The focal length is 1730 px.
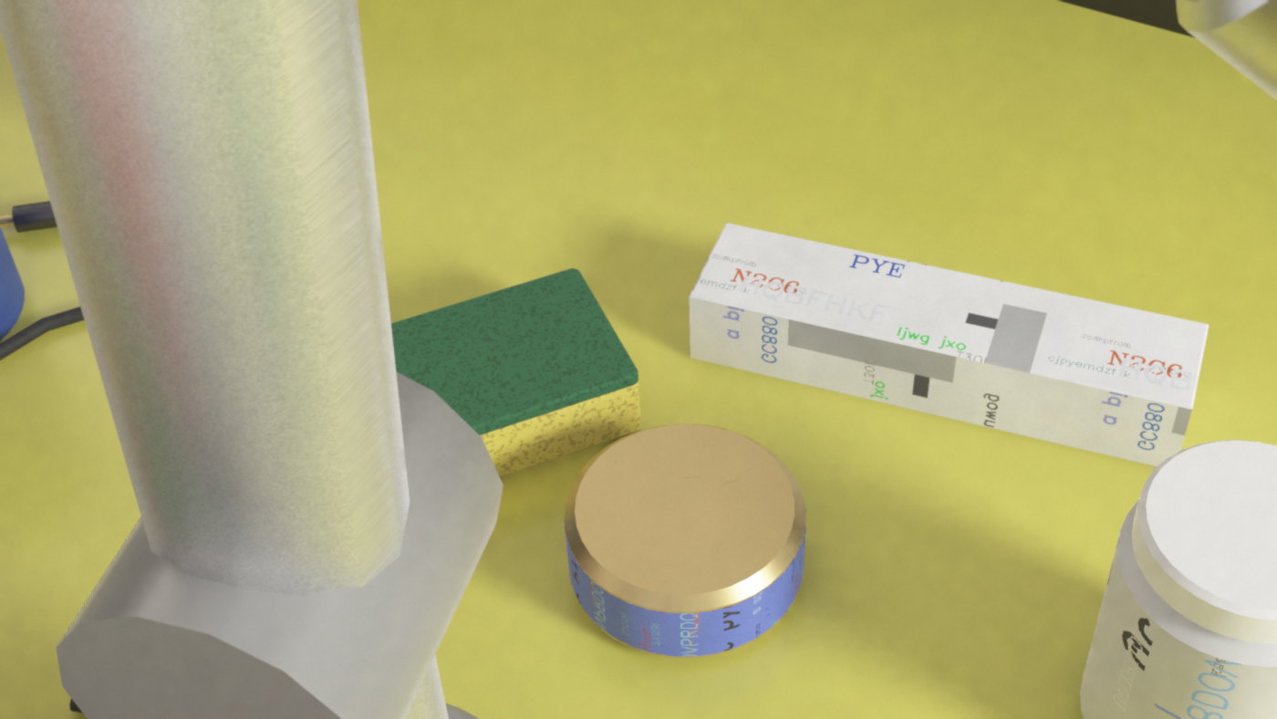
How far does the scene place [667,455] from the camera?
2.038 feet

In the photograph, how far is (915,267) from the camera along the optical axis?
68.5 cm

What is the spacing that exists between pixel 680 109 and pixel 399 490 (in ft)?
1.484

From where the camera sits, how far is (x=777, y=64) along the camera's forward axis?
2.764ft

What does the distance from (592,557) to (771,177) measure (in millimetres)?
255

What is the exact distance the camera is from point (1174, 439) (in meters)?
0.641

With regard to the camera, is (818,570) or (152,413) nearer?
(152,413)

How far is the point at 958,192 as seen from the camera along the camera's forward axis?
77.0 cm

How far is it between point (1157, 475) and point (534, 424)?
0.773 feet

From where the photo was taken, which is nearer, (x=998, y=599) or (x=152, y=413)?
(x=152, y=413)

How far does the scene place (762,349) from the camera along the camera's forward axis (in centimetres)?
68.5

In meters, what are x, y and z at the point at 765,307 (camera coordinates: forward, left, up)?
(0.672, -0.049, 0.020)

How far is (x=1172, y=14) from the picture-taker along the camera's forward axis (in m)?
0.843

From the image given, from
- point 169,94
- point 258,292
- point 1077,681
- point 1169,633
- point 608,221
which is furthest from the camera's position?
point 608,221

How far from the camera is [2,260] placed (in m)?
0.719

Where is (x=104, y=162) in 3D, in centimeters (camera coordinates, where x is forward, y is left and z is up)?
(29.5, 9.1, 3.4)

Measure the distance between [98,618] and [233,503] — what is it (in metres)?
0.051
